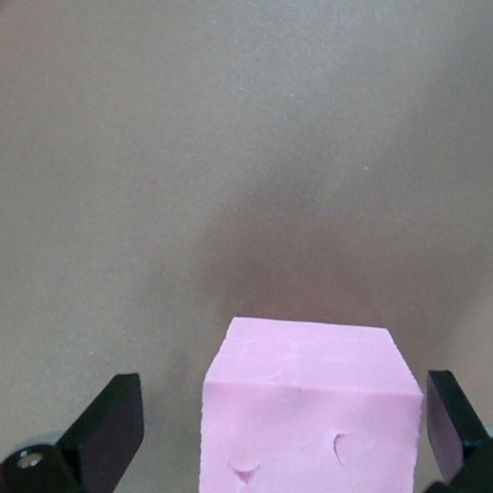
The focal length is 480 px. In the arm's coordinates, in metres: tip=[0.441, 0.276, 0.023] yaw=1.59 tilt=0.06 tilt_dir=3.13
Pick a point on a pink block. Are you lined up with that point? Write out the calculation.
Pink block: at (311, 414)
Spot straight below the gripper: (284, 380)
Offset right in the image ~ 0.009 m
Offset up in the image ~ 0.003 m
Image right, in the arm's axes = (cos(yaw), sin(yaw)) = (cos(1.59), sin(1.59)) = (-0.019, 1.000)
Image up, in the arm's axes = (-sin(yaw), cos(yaw)) = (-1.000, -0.019)
Move = offset right * image right + offset up * image up = 0.009 * (-0.019, 1.000) + 0.003 * (-1.000, -0.019) = (-0.003, 0.009) m
Target = tip + move = (0.441, 0.276) + (-0.003, 0.009) = (0.438, 0.285) m
Length of the move = sqrt((-0.003)**2 + 0.009**2) = 0.009 m
Lined up (within 0.02 m)? 0.009 < 0.02, so yes
